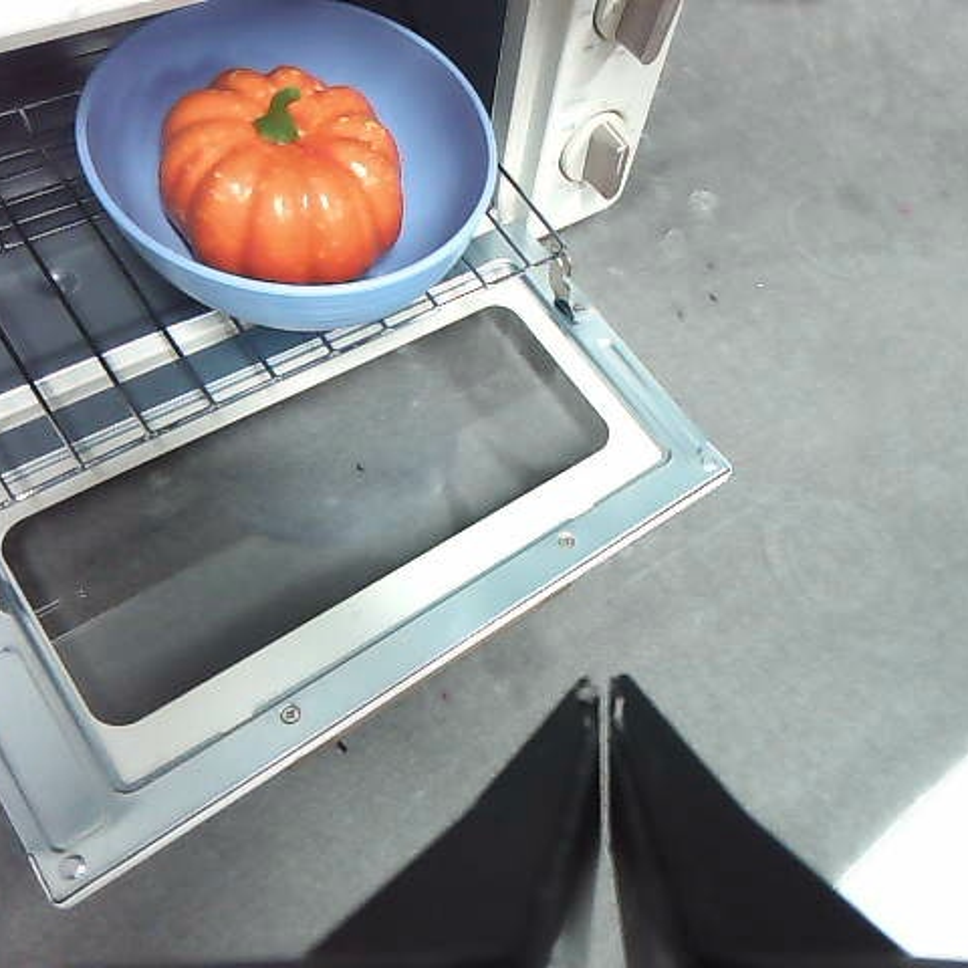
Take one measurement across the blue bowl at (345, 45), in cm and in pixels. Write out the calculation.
Physical size ~ 13.3 cm
Edges: (83, 165), (495, 165)
Size in pixels = 495 - 83 = 412 px
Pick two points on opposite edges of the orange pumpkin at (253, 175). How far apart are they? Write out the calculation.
Physical size ~ 7.8 cm
Edges: (160, 175), (400, 175)
Size in pixels = 400 - 160 = 240 px
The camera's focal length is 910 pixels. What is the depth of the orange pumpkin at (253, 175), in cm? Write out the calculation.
Depth = focal length * physical size / size in pixels = 910 * 7.8 / 240 = 29.6 cm
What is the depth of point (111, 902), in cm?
31.5
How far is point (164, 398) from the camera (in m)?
0.370
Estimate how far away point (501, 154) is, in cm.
40.5
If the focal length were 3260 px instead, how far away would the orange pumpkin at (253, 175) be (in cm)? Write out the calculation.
Depth = focal length * physical size / size in pixels = 3260 * 7.8 / 240 = 106.0 cm
